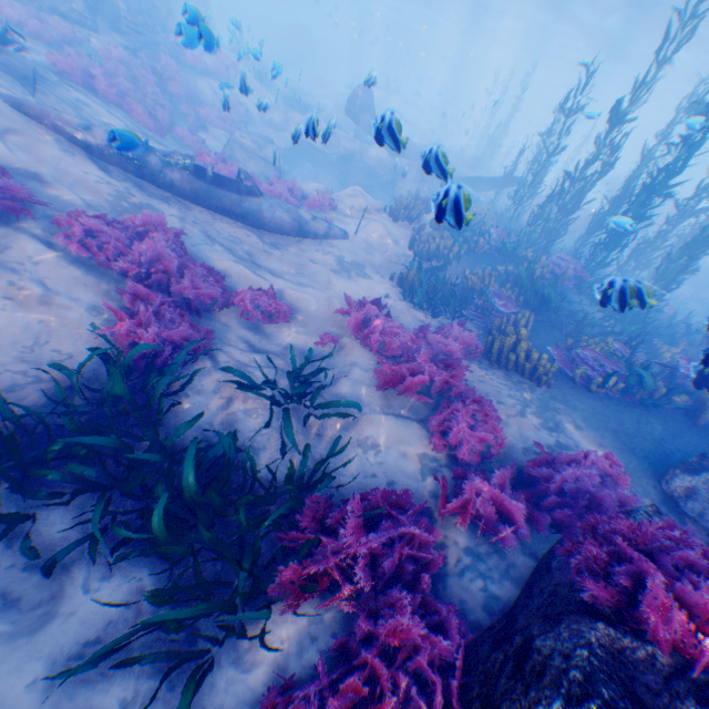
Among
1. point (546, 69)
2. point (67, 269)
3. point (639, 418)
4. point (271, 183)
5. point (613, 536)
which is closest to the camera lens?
point (613, 536)

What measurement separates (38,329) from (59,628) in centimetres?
378

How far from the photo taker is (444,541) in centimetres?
418

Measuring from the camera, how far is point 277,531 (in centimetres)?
361

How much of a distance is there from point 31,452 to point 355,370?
4.50 m

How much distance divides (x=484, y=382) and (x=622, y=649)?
482 cm

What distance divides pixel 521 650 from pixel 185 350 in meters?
5.13

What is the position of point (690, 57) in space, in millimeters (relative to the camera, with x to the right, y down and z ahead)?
(25297, -22379, 26672)

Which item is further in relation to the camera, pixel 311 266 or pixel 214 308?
pixel 311 266

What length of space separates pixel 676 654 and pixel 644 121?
83.4 metres

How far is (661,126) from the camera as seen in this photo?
57219 millimetres

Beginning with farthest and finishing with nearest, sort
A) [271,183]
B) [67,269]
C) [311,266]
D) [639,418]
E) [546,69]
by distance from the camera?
[546,69] > [271,183] > [311,266] > [639,418] > [67,269]

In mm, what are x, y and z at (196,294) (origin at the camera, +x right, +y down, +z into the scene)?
(-2884, -1103, 6477)

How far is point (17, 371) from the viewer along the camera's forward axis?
4414mm

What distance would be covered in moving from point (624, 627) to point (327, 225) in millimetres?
10723

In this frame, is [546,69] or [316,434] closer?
[316,434]

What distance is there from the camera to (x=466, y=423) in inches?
209

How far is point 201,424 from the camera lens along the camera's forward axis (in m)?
4.83

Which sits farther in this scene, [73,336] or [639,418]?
[639,418]

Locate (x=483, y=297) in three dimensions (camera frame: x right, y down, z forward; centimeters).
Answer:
(356, -157, 978)

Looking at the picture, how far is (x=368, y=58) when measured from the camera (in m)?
52.5

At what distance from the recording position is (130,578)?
3.43 metres

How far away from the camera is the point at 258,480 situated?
4258 mm
